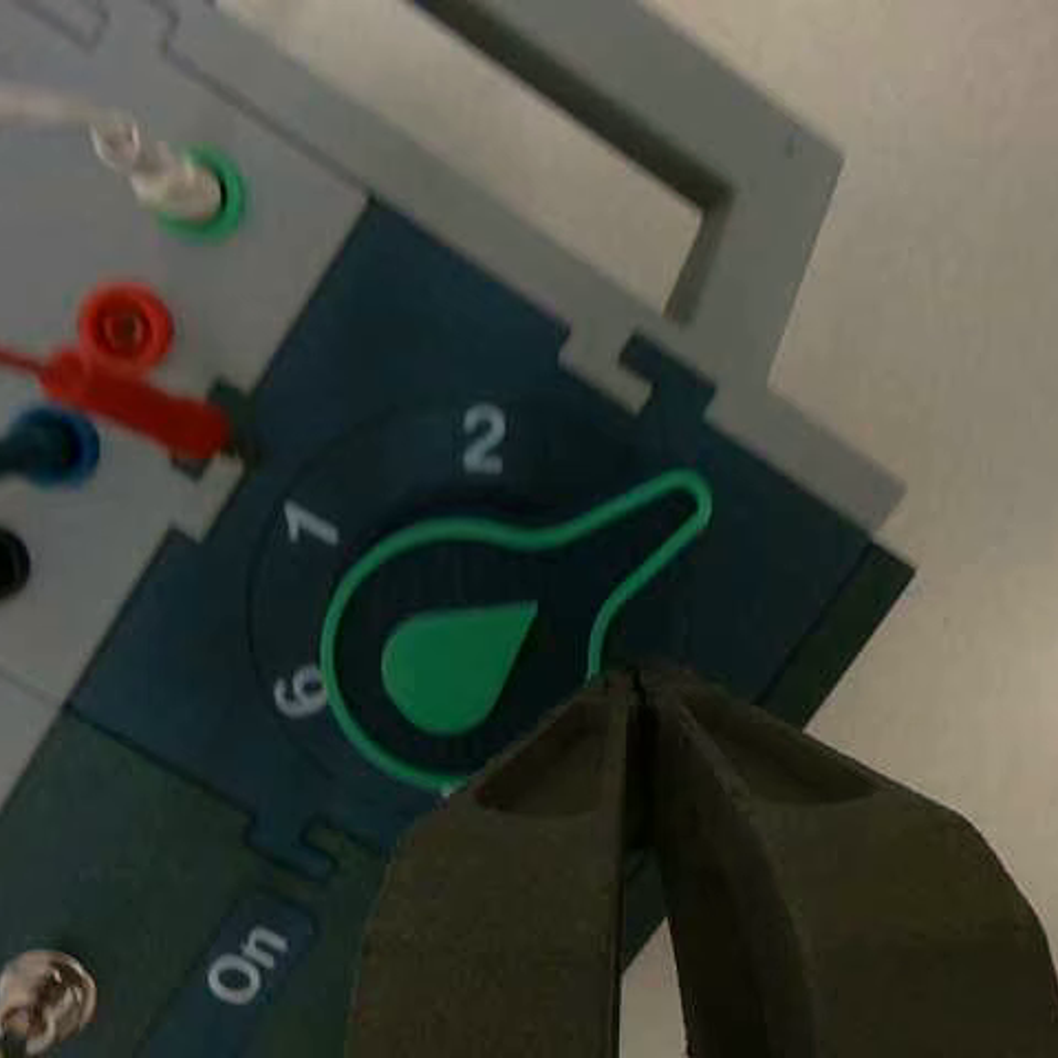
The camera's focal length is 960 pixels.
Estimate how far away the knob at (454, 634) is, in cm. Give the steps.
Physical size ≈ 5.9 cm
Edge pixels: (340, 729), (628, 490)
Size in the image = √((628 − 340)² + (729 − 490)²) = 374 px
Depth = focal length × physical size ÷ size in the image = 960 × 5.9 ÷ 374 = 15.1 cm
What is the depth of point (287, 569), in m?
0.157
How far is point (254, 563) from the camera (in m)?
0.157
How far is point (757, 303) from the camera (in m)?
0.154
